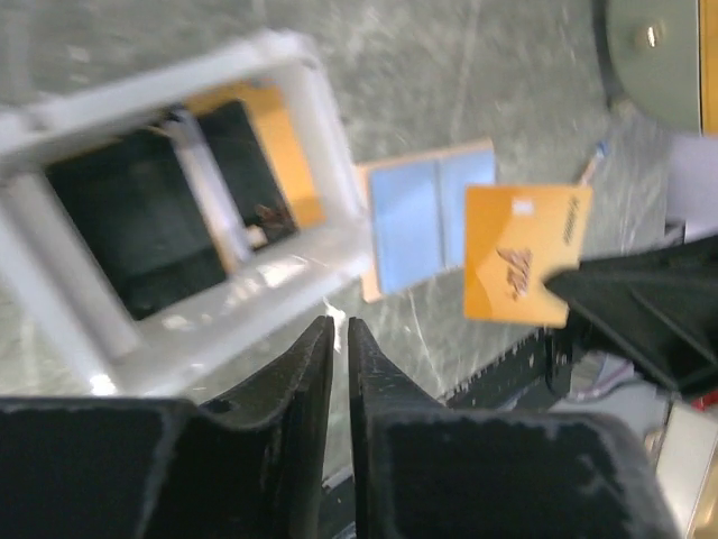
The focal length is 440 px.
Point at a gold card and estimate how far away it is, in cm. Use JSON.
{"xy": [524, 229], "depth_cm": 20.1}
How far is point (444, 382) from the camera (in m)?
0.423
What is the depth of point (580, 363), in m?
0.578
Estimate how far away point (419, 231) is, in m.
0.351
